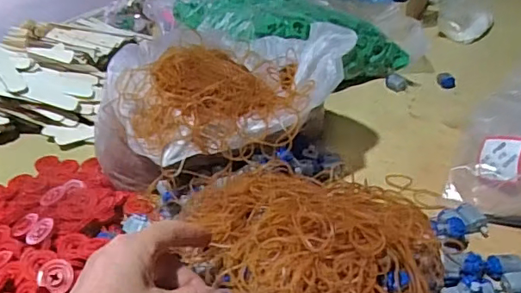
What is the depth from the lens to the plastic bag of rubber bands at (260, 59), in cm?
59.9
